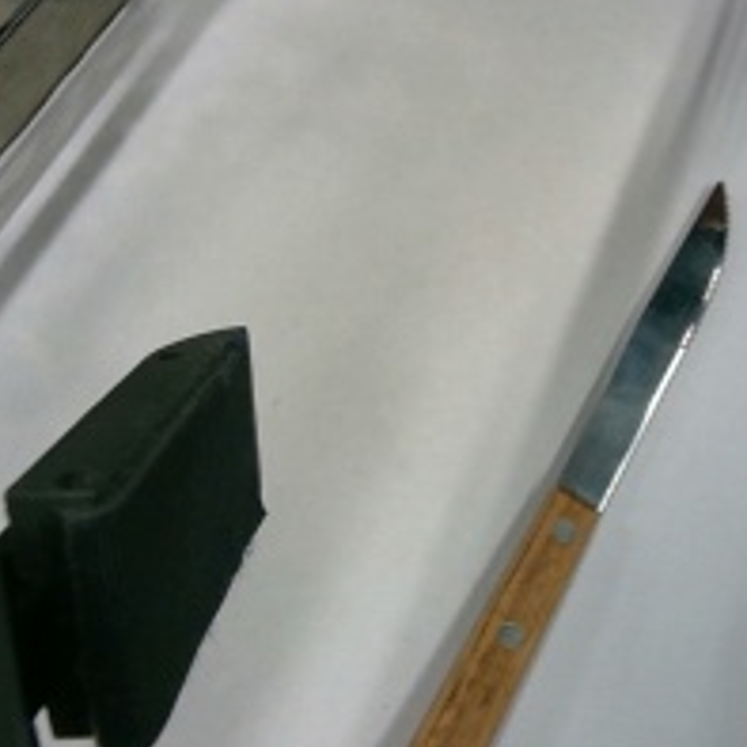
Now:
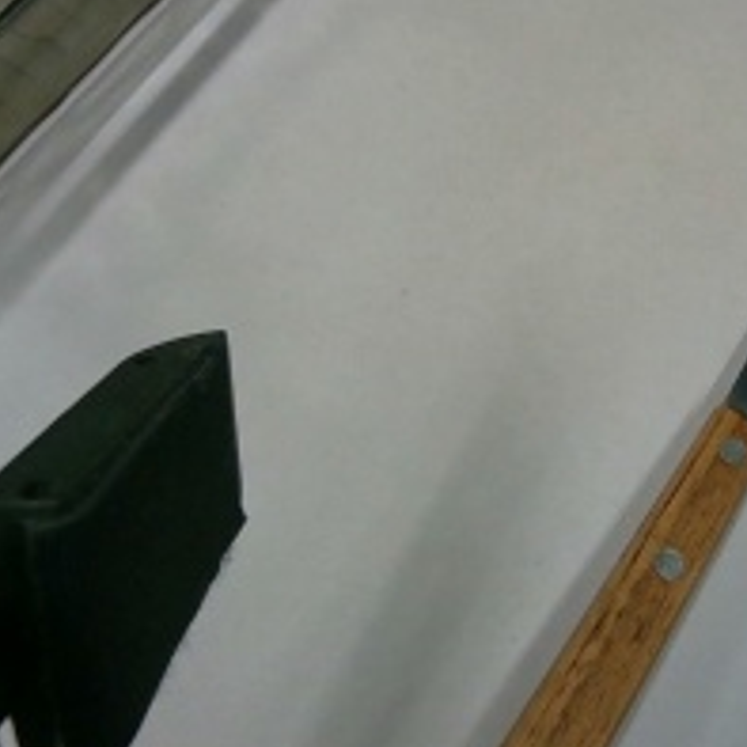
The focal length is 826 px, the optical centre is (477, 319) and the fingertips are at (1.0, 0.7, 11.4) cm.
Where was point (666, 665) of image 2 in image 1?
[510, 724]
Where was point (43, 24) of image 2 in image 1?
out of view
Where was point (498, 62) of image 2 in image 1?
[352, 170]
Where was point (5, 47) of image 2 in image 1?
out of view
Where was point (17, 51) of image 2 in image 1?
out of view
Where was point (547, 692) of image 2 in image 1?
out of view
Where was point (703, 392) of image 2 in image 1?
[540, 475]
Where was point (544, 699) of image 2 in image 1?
out of view
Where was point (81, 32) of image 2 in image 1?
out of view
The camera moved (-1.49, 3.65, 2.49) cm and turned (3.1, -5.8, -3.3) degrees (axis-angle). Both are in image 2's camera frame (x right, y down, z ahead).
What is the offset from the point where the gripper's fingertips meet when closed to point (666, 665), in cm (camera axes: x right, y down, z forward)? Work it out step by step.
Same point in image 1: (510, 724)
Lens distortion: small
With the camera's turn undone = (510, 724) rotated by (-3.1, 5.8, 3.3) degrees = (571, 788)
Parallax in y = 788 - 665 = 123 px
Pixels from centre = 788 - 319 = 469 px
Depth = (focal length * move down - pixels from centre * move ahead) / parallax = (826 * 3.65 - 469 * 2.49) / 123 = (3014.9 - 1167.81) / 123 = 1847.09 / 123 = 15.0 cm
Right of the camera = (x - centre x) * depth / focal length = (666 - 477) * 15.0 / 826 = 3.4 cm
Down from the camera = (y - centre y) * depth / focal length = (665 - 319) * 15.0 / 826 = 6.3 cm
From the fingertips = (right, down, depth) - fingertips = (3.4, 6.3, 15.0) - (1.0, 0.7, 11.4) = (2.4, 5.6, 3.6) cm
Between the fingers? no
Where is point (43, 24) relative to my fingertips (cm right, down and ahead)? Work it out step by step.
Same point in image 1: out of view, so can't triangulate
Depth by eye ~ 18.4 cm
Right of the camera = (x - centre x) * depth / focal length = (43 - 477) * 18.4 / 826 = -9.7 cm
Down from the camera = (y - centre y) * depth / focal length = (24 - 319) * 18.4 / 826 = -6.6 cm
From the fingertips = (right, down, depth) - fingertips = (-9.7, -6.6, 18.4) - (1.0, 0.7, 11.4) = (-10.7, -7.3, 7.0) cm
Between the fingers? no
